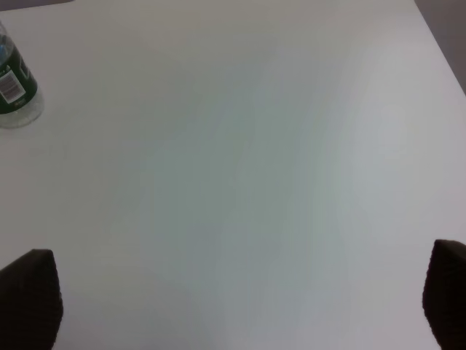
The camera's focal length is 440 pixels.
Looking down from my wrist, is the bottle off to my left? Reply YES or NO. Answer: YES
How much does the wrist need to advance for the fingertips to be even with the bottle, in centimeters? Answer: 35.9 cm
